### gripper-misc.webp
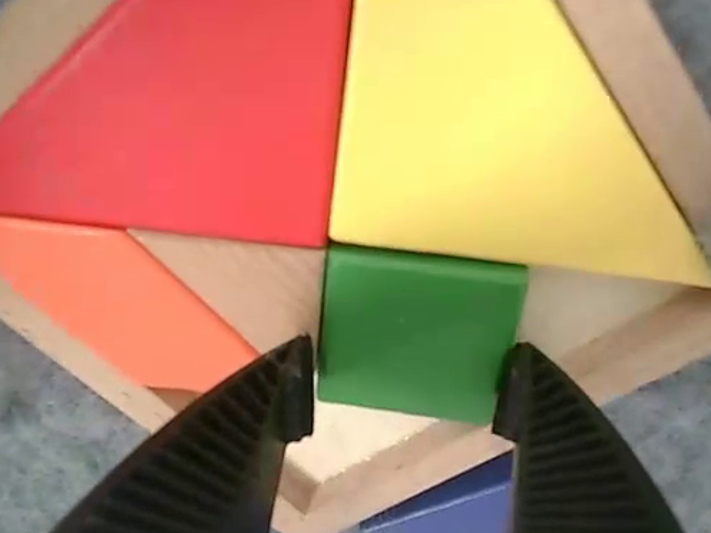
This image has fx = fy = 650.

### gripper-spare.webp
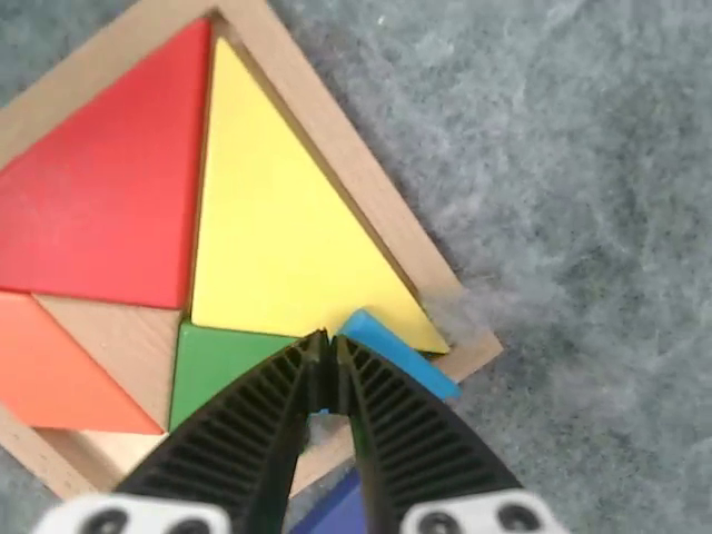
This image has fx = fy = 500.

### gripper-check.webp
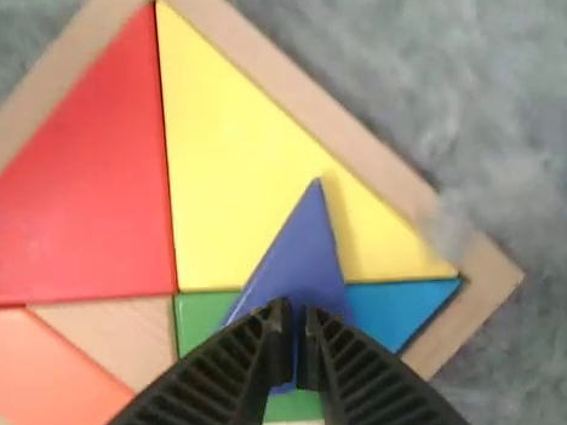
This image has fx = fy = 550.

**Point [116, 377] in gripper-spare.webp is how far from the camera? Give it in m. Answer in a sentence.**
From where the picture was taken, point [116, 377] in gripper-spare.webp is about 0.13 m away.

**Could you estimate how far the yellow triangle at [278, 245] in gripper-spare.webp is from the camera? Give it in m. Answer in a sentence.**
Looking through the camera, the yellow triangle at [278, 245] in gripper-spare.webp is about 0.13 m away.

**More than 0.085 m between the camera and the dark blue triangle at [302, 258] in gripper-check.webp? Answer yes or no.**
yes

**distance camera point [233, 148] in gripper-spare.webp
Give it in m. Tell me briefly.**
Point [233, 148] in gripper-spare.webp is at a depth of 0.12 m.

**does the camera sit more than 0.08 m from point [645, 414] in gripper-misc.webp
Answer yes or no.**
yes

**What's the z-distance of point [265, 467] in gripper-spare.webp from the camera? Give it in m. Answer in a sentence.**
The estimated depth of point [265, 467] in gripper-spare.webp from the camera is 0.09 m.

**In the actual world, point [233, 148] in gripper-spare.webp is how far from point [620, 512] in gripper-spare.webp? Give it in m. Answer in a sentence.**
In the real scene, point [233, 148] in gripper-spare.webp and point [620, 512] in gripper-spare.webp are separated by 0.17 m, point to point.

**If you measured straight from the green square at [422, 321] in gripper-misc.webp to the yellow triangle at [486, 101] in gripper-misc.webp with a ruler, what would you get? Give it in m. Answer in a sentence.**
From the green square at [422, 321] in gripper-misc.webp to the yellow triangle at [486, 101] in gripper-misc.webp it is 0.04 m.

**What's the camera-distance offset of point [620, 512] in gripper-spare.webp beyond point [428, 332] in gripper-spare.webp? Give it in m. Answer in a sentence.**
Subtracting the depth of point [428, 332] in gripper-spare.webp from that of point [620, 512] in gripper-spare.webp gives 0.03 m.

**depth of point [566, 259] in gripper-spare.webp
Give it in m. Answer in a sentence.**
The estimated depth of point [566, 259] in gripper-spare.webp from the camera is 0.14 m.

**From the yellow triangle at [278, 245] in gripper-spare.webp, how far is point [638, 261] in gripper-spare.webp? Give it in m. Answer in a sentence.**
The distance separating the yellow triangle at [278, 245] in gripper-spare.webp and point [638, 261] in gripper-spare.webp is roughly 0.10 m.

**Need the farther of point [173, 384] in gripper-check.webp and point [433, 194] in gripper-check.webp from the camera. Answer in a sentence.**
Given point [173, 384] in gripper-check.webp and point [433, 194] in gripper-check.webp, the farther one from the lens is point [433, 194] in gripper-check.webp.

